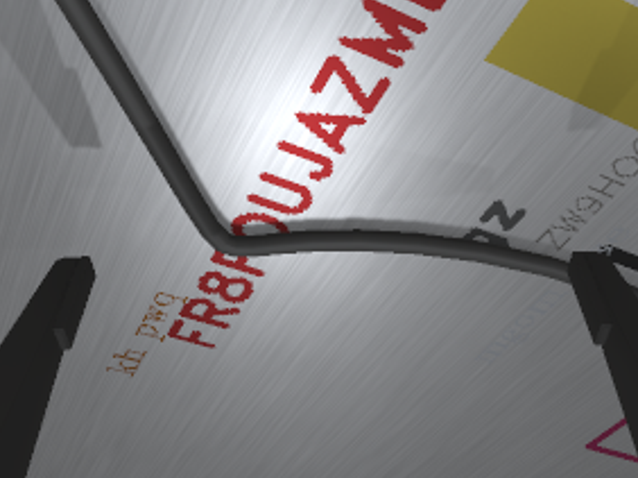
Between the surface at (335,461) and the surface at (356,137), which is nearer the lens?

The surface at (356,137).

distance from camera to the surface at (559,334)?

193 millimetres.

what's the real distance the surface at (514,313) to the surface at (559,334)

17 millimetres.

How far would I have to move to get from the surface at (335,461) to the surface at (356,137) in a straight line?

138 millimetres.

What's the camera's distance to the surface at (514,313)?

186 millimetres.

